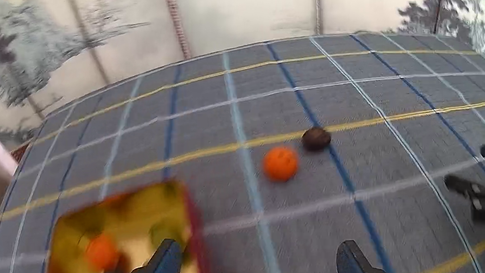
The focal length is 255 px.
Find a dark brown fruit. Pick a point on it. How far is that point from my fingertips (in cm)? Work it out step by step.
Where the fingertips would meet: at (256, 241), depth ≈ 13.1 cm
Dark brown fruit: at (316, 139), depth ≈ 29.1 cm
Forward = object depth - fingertip depth = 29.1 - 13.1 = 16.0 cm
Right of the fingertips ≈ 6.9 cm
Down from the fingertips ≈ -7.6 cm
Total distance = √(forward² + right² + down²) = √(16.0² + 6.9² + (-7.6)²) = 19.0 cm
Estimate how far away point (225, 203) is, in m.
0.275
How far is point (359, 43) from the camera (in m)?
0.497
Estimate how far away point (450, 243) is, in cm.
20.2
